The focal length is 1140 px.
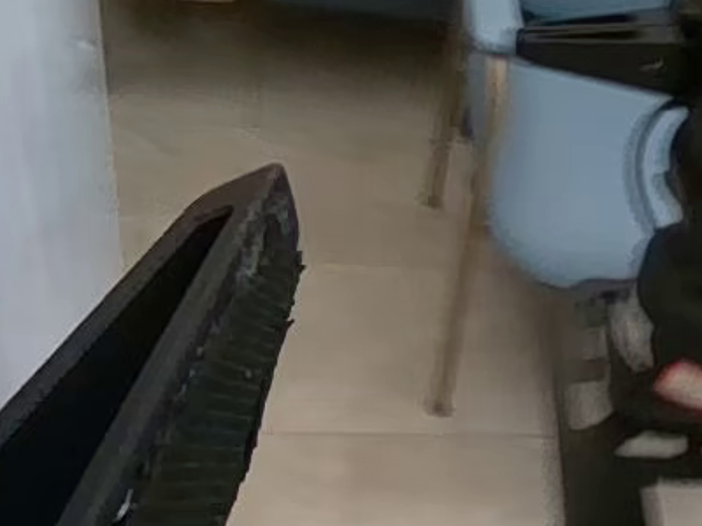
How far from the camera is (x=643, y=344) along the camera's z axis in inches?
23.39

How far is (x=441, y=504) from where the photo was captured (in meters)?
1.532

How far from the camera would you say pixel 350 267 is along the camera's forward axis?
182.3 cm

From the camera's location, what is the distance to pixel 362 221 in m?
1.898

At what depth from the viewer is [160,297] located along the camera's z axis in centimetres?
11.1

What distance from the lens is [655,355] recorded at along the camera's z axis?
0.586m

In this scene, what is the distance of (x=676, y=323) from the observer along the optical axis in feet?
1.865

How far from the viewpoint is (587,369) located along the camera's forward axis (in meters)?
0.627

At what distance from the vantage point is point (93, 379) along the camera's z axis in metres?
0.102

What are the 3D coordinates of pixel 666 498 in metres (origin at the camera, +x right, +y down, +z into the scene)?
(0.161, 0.122, 0.572)
